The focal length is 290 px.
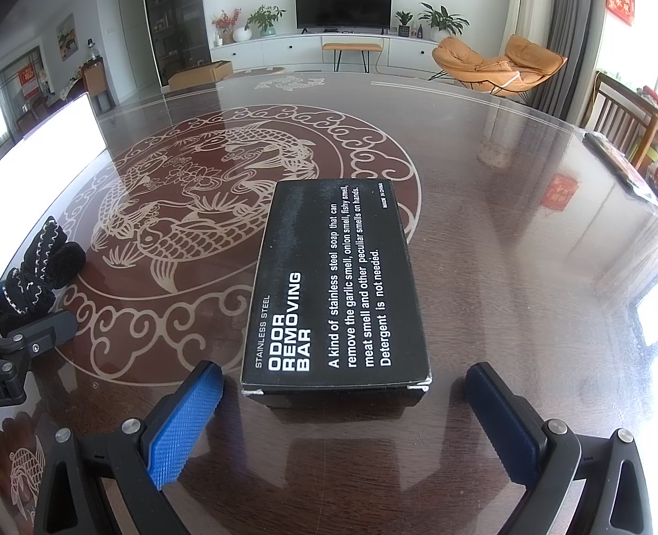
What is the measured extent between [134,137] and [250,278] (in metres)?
0.351

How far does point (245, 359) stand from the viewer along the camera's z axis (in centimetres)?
8.2

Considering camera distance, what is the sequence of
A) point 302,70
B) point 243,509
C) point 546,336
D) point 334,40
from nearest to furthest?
point 243,509 < point 546,336 < point 334,40 < point 302,70

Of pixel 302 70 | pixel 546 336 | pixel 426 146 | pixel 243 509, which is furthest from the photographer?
pixel 302 70

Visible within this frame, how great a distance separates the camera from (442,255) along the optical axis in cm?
15.0

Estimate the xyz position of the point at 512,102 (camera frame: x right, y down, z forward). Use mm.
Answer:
(318, -297, 368)

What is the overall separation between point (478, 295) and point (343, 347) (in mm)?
88

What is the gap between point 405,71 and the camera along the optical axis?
6.775 feet

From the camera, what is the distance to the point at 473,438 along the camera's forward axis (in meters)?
0.090

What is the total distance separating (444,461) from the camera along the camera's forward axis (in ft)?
0.282

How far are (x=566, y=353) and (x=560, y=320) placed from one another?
20mm

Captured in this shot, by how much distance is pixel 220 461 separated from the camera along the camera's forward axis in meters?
0.089

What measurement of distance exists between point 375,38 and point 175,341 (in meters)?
2.735

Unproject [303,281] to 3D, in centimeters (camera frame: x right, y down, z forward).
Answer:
(-0.9, 0.5, 10.0)

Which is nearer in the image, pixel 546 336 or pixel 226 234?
pixel 546 336

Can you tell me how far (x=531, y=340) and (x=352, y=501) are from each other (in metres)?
0.112

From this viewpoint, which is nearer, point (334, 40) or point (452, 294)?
point (452, 294)

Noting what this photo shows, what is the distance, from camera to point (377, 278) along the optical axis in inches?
3.90

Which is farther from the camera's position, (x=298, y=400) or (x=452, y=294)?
(x=452, y=294)

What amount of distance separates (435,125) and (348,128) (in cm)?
9.6

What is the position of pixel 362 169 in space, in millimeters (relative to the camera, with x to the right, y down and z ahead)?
(25, -73, 205)

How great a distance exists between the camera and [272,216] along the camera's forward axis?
0.122 meters

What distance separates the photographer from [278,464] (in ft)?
0.293
